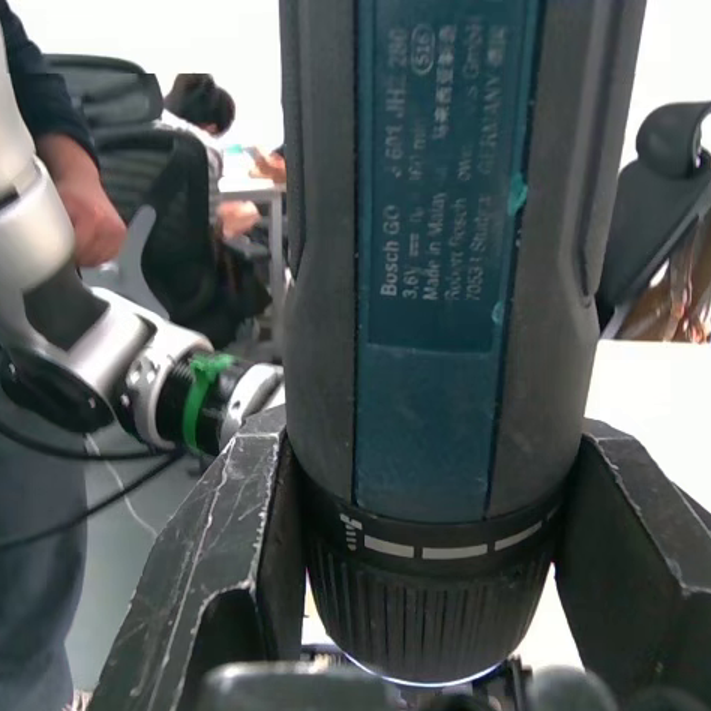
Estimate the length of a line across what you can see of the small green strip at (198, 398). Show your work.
Real size ≈ 4.9 cm
Edges: (184, 439), (215, 354)
Size in the image = √((215 - 184)² + (439 - 354)²) = 90 px
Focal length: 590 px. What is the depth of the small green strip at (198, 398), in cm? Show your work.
Depth = focal length × real size / size in the image = 590 × 4.9 / 90 = 32.1 cm
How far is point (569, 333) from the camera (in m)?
0.06
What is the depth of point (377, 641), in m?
0.08
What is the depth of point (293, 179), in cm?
6.2
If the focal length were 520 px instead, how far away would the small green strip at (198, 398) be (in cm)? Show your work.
Depth = focal length × real size / size in the image = 520 × 4.9 / 90 = 28.3 cm
